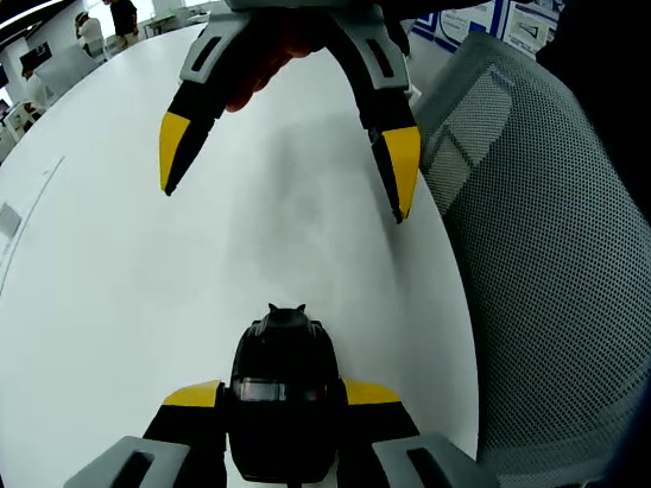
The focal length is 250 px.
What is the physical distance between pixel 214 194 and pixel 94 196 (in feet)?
0.604

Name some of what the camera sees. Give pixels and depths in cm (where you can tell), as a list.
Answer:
- case (284,401): 7.3 cm
- grey mesh chair (544,267)

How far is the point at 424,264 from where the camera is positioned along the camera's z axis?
8.44 inches

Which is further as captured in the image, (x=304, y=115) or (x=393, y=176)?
(x=304, y=115)

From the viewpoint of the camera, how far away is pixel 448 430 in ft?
0.461

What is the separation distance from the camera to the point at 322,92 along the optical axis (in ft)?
1.216

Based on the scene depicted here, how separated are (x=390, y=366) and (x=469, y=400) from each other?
0.274ft

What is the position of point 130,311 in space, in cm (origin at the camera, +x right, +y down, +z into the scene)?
(-16.1, 5.5, 15.9)

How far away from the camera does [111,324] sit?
0.150 metres

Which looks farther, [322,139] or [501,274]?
[322,139]

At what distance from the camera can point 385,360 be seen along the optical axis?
6.61 inches

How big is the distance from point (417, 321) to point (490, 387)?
112 mm

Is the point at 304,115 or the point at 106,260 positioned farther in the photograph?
the point at 304,115

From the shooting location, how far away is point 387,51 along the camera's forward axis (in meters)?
0.109

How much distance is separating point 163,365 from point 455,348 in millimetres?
230

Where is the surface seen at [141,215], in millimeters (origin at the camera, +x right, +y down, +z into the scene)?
(-187, -33, 210)

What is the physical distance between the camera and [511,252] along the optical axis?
0.191 metres

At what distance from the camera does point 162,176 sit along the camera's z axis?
13.0 centimetres
